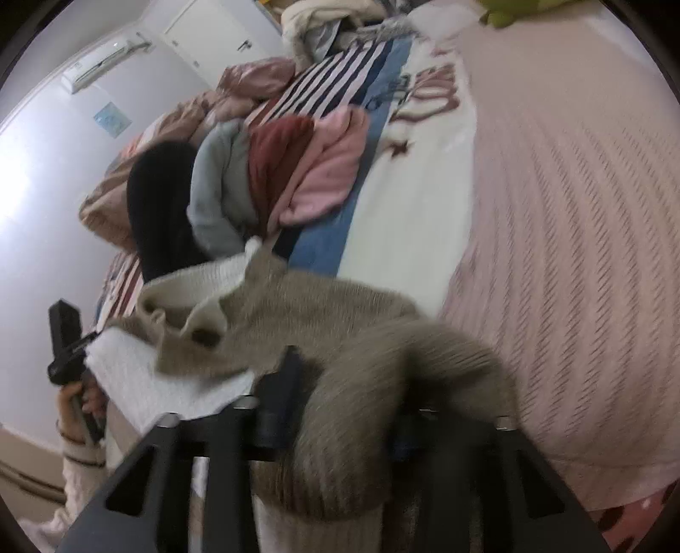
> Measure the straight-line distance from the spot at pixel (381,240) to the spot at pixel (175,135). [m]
0.968 m
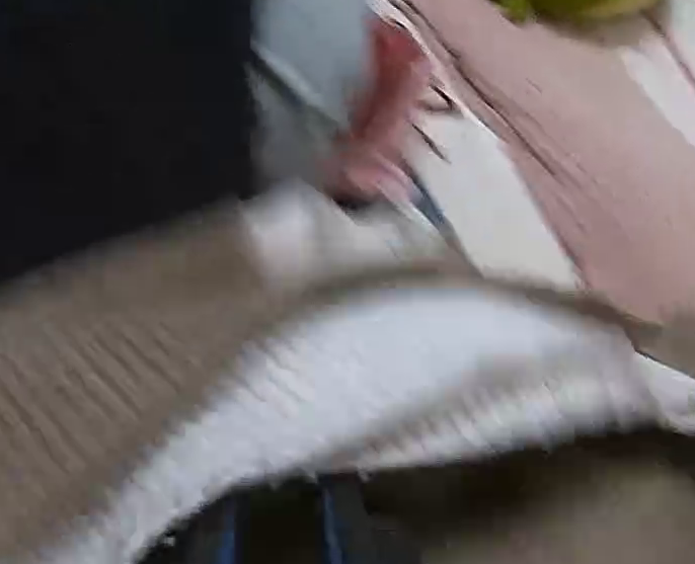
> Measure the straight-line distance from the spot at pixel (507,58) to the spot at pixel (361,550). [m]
0.616 m
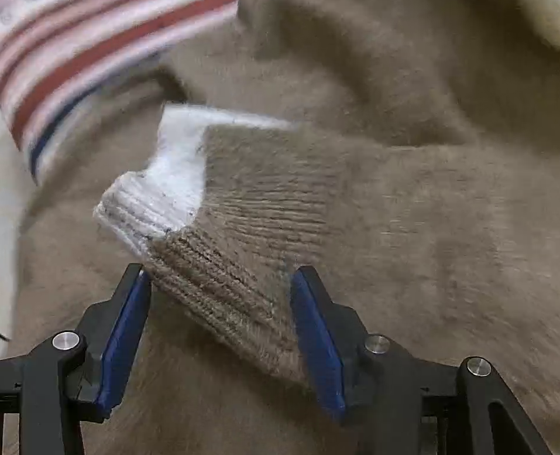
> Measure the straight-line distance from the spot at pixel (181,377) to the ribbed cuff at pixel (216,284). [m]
0.051 m
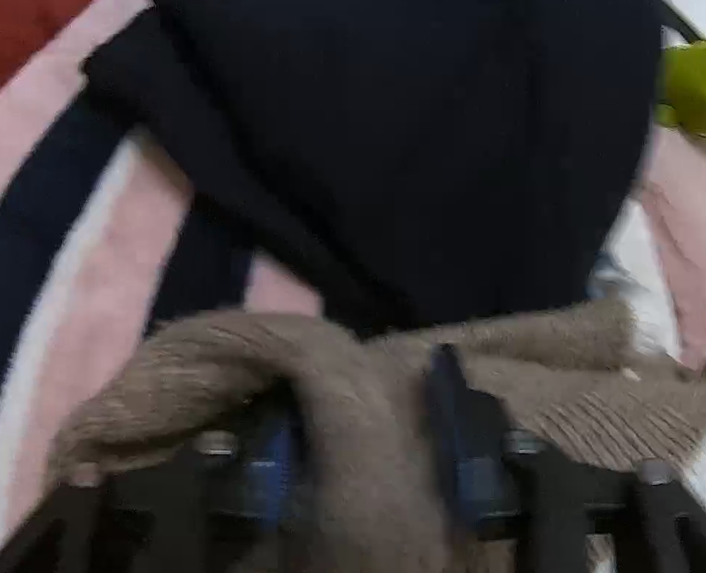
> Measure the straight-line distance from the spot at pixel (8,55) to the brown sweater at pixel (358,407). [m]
0.216 m
